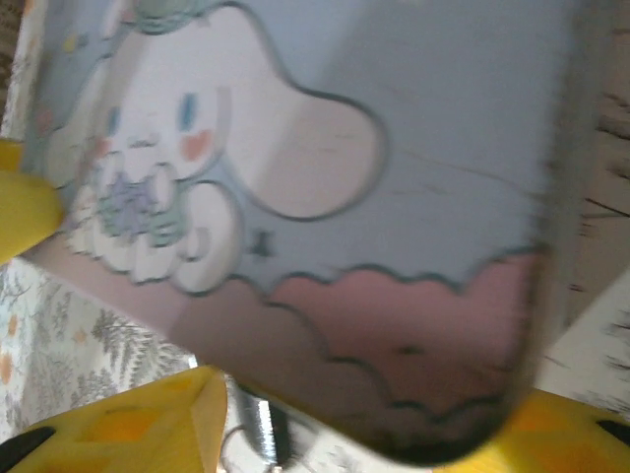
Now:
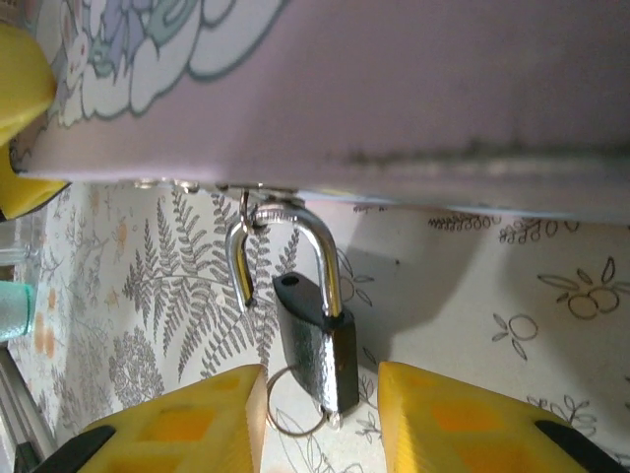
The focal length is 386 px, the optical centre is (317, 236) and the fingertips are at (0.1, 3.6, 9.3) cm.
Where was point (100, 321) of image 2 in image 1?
[65, 357]
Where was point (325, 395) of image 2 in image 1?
[265, 451]
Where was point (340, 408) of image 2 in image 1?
[278, 462]
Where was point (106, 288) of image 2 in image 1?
[75, 325]
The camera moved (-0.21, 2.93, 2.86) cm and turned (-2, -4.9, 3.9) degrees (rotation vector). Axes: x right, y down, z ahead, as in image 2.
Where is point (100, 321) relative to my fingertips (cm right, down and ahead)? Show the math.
Same point in image 1: (65, 357)
Lens distortion: small
With the camera's turn undone = (65, 357) rotated by (2, 4.9, -3.9) degrees = (120, 352)
Disparity in y = 352 - 321 = 31 px
Pixels from centre = 352 - 236 = 116 px
Depth = (focal length × move down - pixels from centre × move ahead) / disparity = (386 × 2.93 - 116 × 2.86) / 31 = (1130.98 - 331.76) / 31 = 799.22 / 31 = 25.8 cm
Right of the camera ≈ -14.7 cm
Down from the camera ≈ 5.8 cm
Offset = (right, down, depth) - fingertips = (-14.7, 5.8, 25.8) - (0.1, 3.6, 9.3) = (-14.8, 2.2, 16.5) cm
Between the fingers? no
